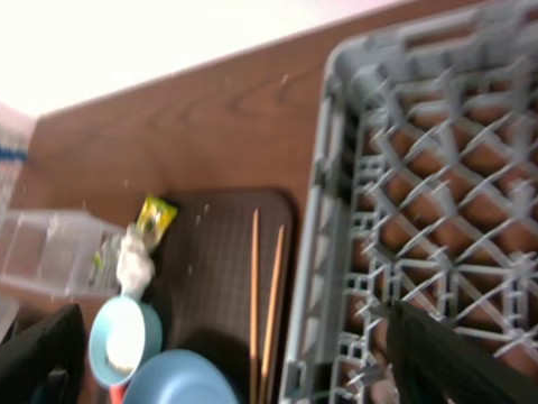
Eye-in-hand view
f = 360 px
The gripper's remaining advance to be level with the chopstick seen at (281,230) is 328 mm.
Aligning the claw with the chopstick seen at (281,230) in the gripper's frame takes 51 mm right and 152 mm down.
